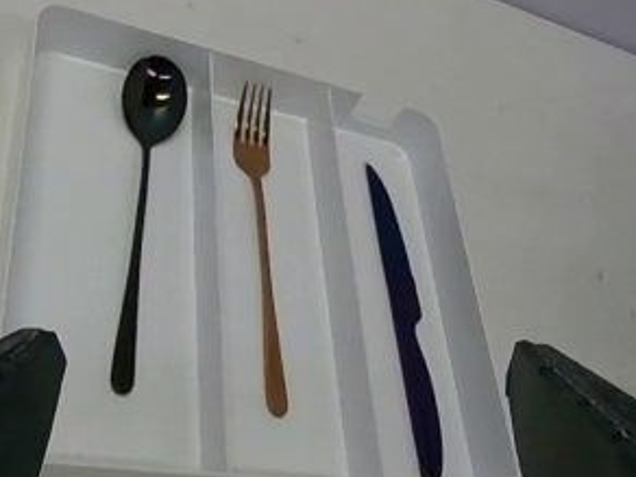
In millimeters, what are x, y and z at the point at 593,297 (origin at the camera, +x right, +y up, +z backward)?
(196, -42, -609)

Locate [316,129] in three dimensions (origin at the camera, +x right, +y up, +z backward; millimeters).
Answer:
(-1, 71, -562)

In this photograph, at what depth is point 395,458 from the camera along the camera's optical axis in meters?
0.45

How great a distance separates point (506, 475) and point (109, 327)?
218 millimetres

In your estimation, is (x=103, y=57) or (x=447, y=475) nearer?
(x=447, y=475)

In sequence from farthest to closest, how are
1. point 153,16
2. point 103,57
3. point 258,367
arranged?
point 153,16 → point 103,57 → point 258,367

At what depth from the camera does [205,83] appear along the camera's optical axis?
526 millimetres

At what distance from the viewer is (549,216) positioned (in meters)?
0.64

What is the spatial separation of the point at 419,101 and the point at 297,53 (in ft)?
0.33

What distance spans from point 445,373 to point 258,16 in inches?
11.28

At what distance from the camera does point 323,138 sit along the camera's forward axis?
1.834ft

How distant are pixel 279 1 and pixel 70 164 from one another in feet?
0.81

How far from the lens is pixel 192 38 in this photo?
56.5 centimetres

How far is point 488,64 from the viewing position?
0.72 metres

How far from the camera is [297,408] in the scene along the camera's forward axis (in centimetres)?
43.8

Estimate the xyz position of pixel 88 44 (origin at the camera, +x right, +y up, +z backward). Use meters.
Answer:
(-0.133, 0.112, -0.499)

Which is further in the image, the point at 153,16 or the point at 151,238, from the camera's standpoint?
the point at 153,16

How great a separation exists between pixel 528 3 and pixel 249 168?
1.377 feet

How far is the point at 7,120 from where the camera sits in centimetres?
45.7

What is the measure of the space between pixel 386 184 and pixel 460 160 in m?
0.09

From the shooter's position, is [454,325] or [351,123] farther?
[351,123]

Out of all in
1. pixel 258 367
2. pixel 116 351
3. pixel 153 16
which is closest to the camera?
pixel 116 351

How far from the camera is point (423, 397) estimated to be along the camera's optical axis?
0.47 meters
